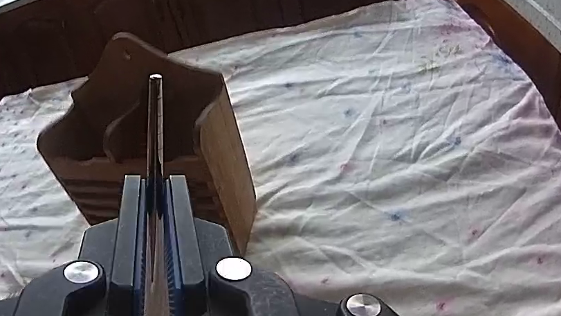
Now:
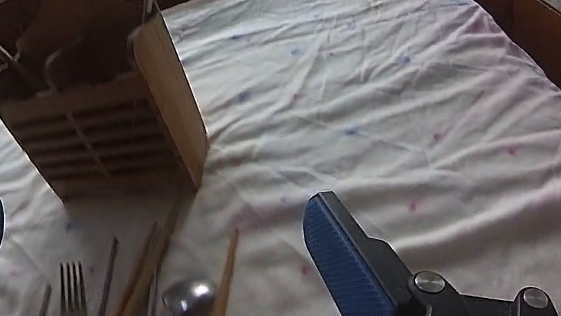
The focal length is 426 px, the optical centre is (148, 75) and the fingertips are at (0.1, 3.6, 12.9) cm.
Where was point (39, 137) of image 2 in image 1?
[90, 195]
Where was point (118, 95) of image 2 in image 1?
[177, 174]
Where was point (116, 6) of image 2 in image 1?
[179, 74]
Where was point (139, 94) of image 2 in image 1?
[199, 177]
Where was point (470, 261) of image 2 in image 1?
out of view
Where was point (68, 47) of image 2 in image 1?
[128, 113]
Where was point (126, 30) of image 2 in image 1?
[192, 109]
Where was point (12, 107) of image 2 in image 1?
[65, 164]
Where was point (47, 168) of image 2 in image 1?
[94, 219]
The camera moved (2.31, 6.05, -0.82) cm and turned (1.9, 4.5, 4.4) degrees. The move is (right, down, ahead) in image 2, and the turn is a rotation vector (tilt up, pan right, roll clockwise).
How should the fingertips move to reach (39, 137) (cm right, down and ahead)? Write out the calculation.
Match in image 1: (90, 195)
Lens distortion: small
Corrected for the turn = (90, 195) rotated by (-1.9, -4.5, -4.4) degrees = (65, 218)
Disparity in y = 218 − 137 = 81 px
Pixels from centre = 218 − 75 = 143 px
Depth = (focal length × move down − pixels from centre × move ahead) / disparity = (426 × 6.05 − 143 × (-0.82)) / 81 = (2577.3 − (-117.26)) / 81 = 2694.56 / 81 = 33.3 cm
Right of the camera ≈ -8.8 cm
Down from the camera ≈ 5.0 cm
From the fingertips = (right, down, depth) − fingertips = (-8.8, 5.0, 33.3) − (0.1, 3.6, 12.9) = (-8.9, 1.4, 20.4) cm
If I closed now, would that point be between the fingertips? no
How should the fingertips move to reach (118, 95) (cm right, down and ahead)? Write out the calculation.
Match in image 1: (177, 174)
Lens distortion: small
Corrected for the turn = (177, 174) rotated by (-1.9, -4.5, -4.4) degrees = (152, 187)
Disparity in y = 187 − 95 = 92 px
Pixels from centre = 187 − 75 = 112 px
Depth = (focal length × move down − pixels from centre × move ahead) / disparity = (426 × 6.05 − 112 × (-0.82)) / 92 = (2577.3 − (-91.84)) / 92 = 2669.14 / 92 = 29.0 cm
Right of the camera = (x − centre x) × depth / focal length = (118 − 148) × 29.0 / 426 = -2.0 cm
Down from the camera = (y − centre y) × depth / focal length = (95 − 75) × 29.0 / 426 = 1.4 cm
From the fingertips = (right, down, depth) − fingertips = (-2.0, 1.4, 29.0) − (0.1, 3.6, 12.9) = (-2.1, -2.2, 16.1) cm
If I closed now, would that point be between the fingertips? no
